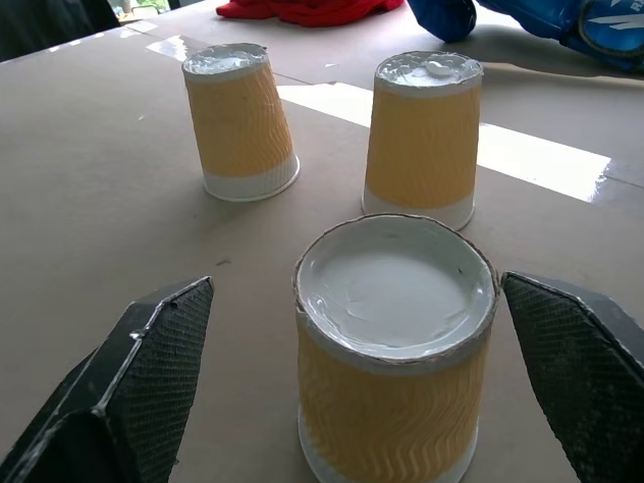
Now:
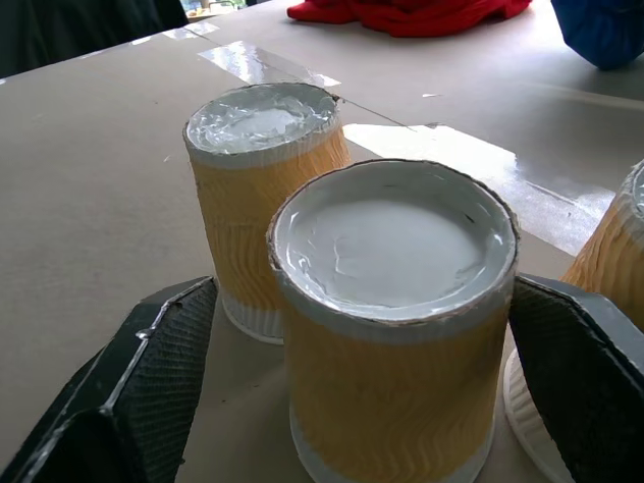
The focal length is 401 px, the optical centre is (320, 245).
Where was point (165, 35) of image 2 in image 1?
[111, 33]
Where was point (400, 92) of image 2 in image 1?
[311, 64]
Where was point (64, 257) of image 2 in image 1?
[84, 179]
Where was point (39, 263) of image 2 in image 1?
[66, 184]
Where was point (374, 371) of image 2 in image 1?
moved
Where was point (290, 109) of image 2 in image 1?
[240, 56]
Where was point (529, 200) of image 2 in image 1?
hidden
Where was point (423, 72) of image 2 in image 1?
[327, 51]
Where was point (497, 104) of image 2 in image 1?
[377, 67]
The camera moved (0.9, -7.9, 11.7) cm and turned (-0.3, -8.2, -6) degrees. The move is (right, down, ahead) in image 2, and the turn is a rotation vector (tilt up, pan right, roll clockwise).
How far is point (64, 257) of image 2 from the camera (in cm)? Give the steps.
In image 1: (84, 179)
Lens distortion: small
With the camera's turn undone = (84, 179) rotated by (0.3, 8.2, 6) degrees = (163, 162)
Parallax in x = 163 - 64 = 99 px
Pixels from centre = 163 - 320 = -157 px
Depth = (focal length * move right - pixels from centre * move ahead) / parallax = (401 * 0.9 - (-157) * 11.7) / 99 = (360.9 - (-1836.9)) / 99 = 2197.8 / 99 = 22.2 cm
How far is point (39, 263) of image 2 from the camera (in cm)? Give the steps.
In image 1: (66, 184)
Lens distortion: small
With the camera's turn undone = (66, 184) rotated by (0.3, 8.2, 6) degrees = (147, 165)
Parallax in x = 147 - 39 = 108 px
Pixels from centre = 147 - 320 = -173 px
Depth = (focal length * move right - pixels from centre * move ahead) / parallax = (401 * 0.9 - (-173) * 11.7) / 108 = (360.9 - (-2024.1)) / 108 = 2385 / 108 = 22.1 cm
